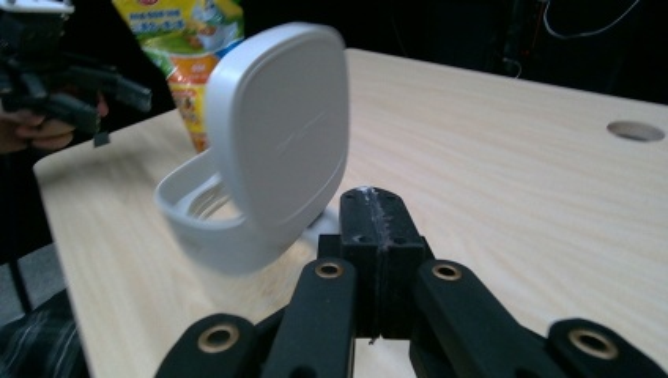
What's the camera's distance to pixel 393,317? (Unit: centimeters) 7.9
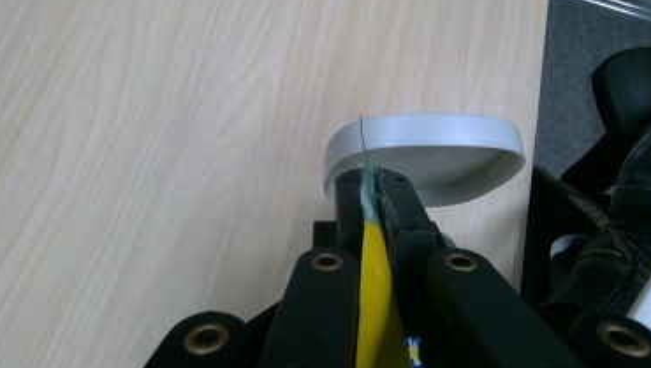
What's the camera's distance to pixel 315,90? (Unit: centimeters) 32.1
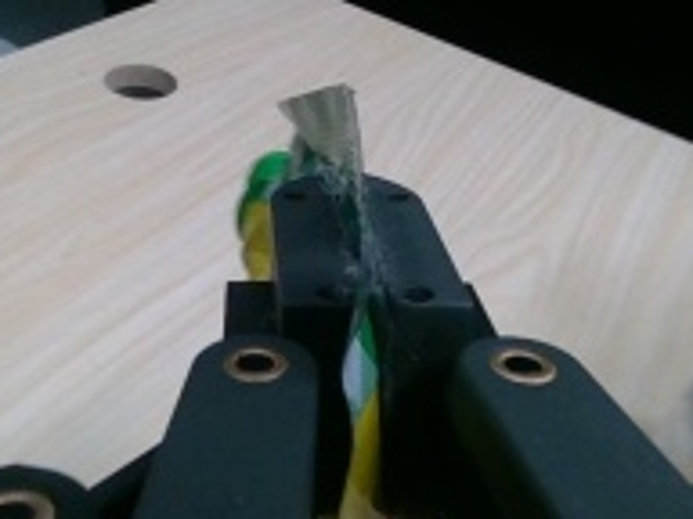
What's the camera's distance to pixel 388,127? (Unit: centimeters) 53.6
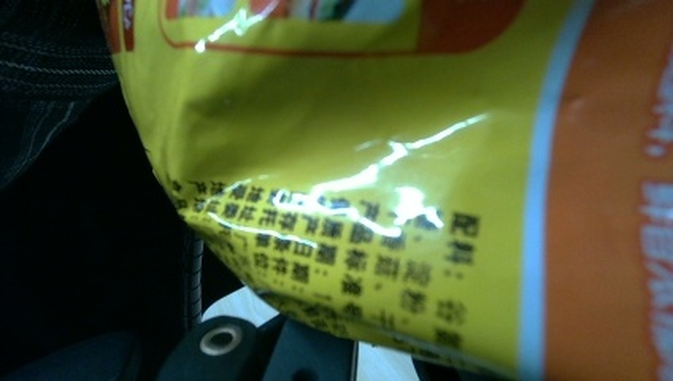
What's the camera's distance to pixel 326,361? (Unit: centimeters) 6.4
